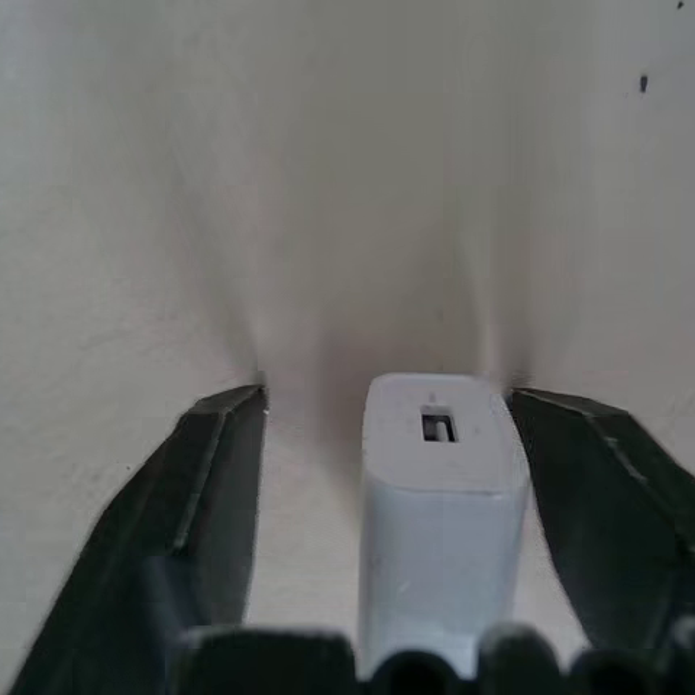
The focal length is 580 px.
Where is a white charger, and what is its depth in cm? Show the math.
Position in the image: (445, 464)
Edges: (364, 524), (520, 528)
Span in the image = √((520 − 364)² + (528 − 524)²) = 156 px
True span ≈ 2.1 cm
Depth = focal length × true span / span in the image = 580 × 2.1 / 156 = 7.8 cm
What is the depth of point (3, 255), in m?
0.105
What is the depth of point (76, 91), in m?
0.094
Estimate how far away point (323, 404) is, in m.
0.111
